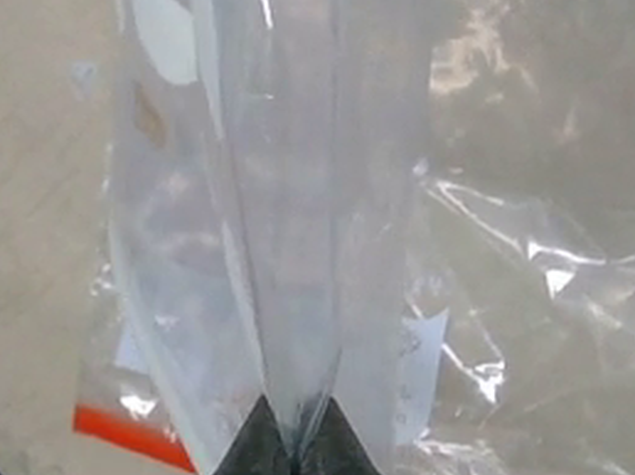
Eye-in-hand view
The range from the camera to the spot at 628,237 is 332 millimeters.
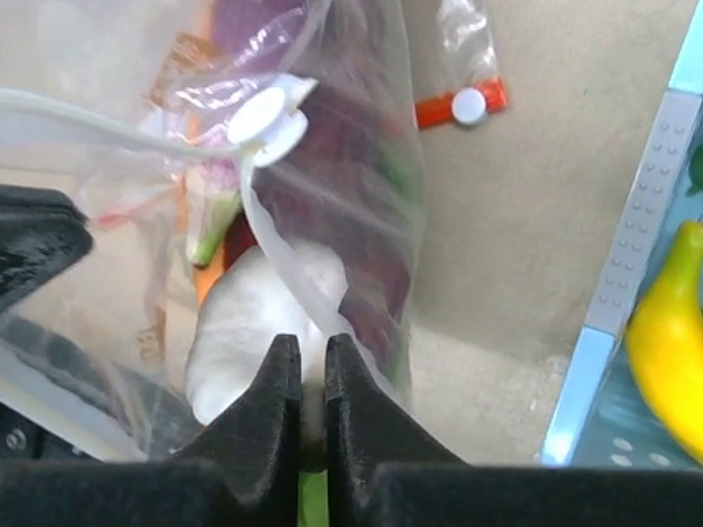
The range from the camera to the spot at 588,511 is 33 millimeters.
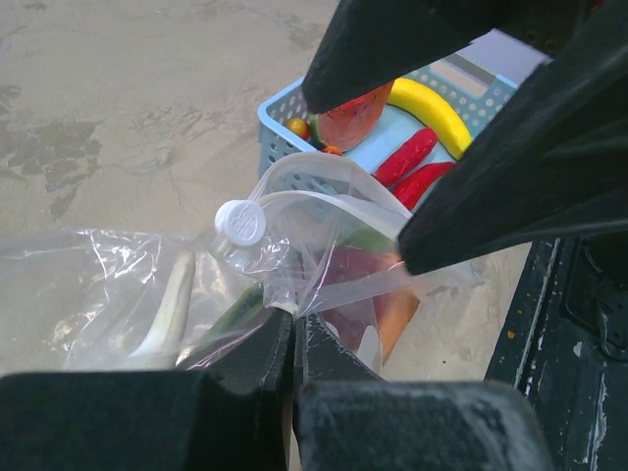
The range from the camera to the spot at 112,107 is 391 millimeters.
